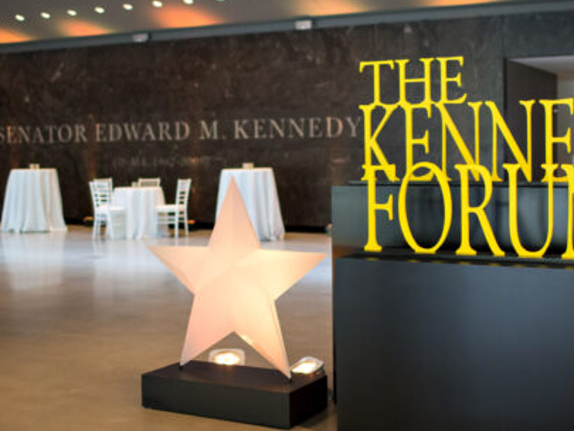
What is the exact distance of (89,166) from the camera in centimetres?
1438

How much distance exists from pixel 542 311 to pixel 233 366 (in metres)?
1.58

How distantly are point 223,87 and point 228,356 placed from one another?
9431mm

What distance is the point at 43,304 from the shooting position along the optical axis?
655 cm

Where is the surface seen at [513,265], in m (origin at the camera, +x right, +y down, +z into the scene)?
(0.84, 0.19, 3.05)

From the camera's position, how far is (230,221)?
152 inches

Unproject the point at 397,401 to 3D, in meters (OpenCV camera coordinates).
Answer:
(0.43, 0.73, 3.25)

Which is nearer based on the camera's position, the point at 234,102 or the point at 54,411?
the point at 54,411

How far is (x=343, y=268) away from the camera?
330cm

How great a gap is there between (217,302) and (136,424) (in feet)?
2.14

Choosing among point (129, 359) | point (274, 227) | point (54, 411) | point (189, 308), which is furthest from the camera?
point (274, 227)

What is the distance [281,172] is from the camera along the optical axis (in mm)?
12728

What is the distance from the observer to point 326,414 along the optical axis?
12.2 ft

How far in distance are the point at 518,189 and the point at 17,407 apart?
2460mm

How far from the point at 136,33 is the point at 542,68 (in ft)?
21.3

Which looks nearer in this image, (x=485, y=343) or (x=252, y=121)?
(x=485, y=343)

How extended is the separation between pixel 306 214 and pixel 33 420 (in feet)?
29.9

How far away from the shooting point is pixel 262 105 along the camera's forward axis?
12781mm

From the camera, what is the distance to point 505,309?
3016 millimetres

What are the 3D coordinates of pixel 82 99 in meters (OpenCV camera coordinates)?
(-3.48, -1.97, 14.29)

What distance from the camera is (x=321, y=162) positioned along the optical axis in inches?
490

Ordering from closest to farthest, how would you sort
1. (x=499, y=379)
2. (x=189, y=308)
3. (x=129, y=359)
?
(x=499, y=379), (x=129, y=359), (x=189, y=308)

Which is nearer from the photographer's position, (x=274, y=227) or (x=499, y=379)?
(x=499, y=379)
